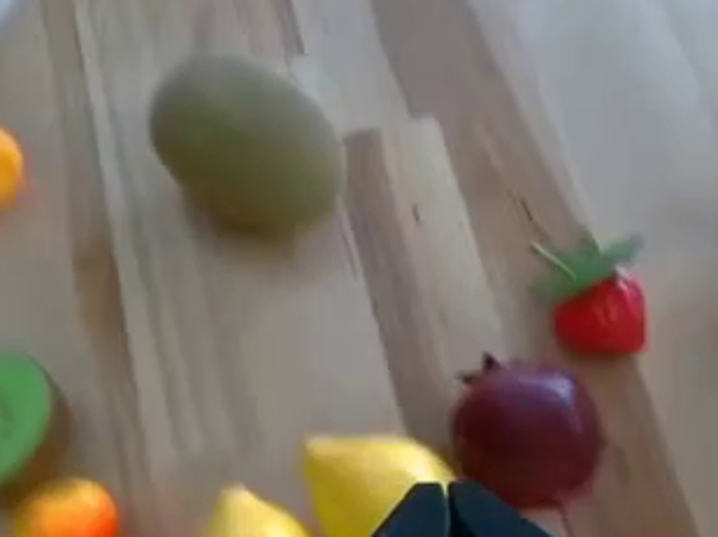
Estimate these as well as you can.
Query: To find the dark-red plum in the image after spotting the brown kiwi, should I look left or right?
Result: Right
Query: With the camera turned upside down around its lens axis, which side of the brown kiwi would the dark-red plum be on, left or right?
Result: Left
